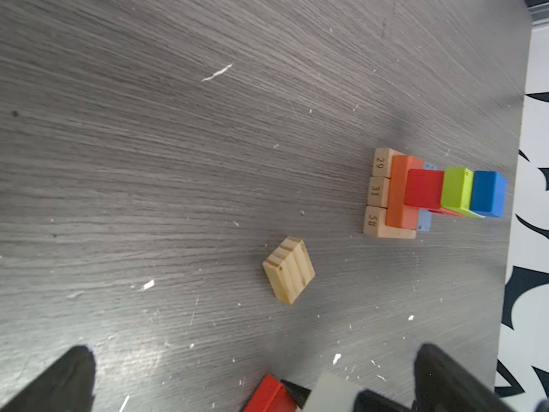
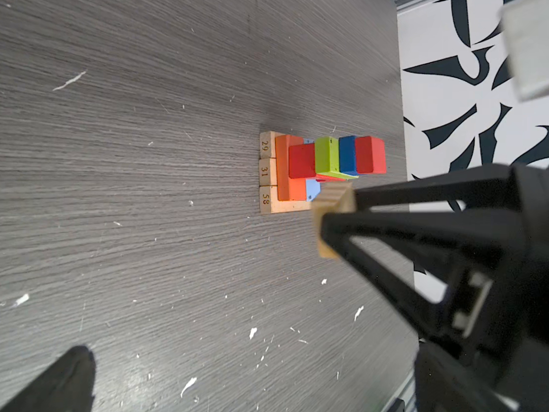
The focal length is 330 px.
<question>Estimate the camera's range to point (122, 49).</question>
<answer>Looks like 20.9 centimeters.</answer>
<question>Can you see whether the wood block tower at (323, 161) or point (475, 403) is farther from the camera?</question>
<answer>The wood block tower at (323, 161) is deeper.</answer>
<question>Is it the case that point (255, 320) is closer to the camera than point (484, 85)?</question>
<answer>yes</answer>
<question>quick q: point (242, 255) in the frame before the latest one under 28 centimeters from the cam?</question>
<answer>yes</answer>
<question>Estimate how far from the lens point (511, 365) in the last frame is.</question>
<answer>12.9 centimeters or so.</answer>
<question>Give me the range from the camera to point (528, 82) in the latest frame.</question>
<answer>Point (528, 82) in the latest frame sits about 11.4 centimeters away.</answer>
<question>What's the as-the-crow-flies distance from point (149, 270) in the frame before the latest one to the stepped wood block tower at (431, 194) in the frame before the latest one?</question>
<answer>About 22.4 centimeters, straight-line.</answer>
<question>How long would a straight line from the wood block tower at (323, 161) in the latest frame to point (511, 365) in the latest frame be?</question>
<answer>Best guess: 18.7 centimeters.</answer>
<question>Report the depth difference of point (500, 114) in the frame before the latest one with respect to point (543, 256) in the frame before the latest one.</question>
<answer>My estimate is -12.0 centimeters.</answer>
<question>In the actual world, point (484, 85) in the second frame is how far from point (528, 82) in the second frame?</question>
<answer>approx 69.9 centimeters</answer>
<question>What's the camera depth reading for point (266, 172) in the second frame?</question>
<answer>The depth is 31.8 centimeters.</answer>
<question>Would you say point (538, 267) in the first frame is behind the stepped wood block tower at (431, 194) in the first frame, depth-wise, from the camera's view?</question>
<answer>yes</answer>
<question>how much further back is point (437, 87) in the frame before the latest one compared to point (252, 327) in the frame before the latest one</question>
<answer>Point (437, 87) in the frame before the latest one is farther by 16.4 centimeters.</answer>
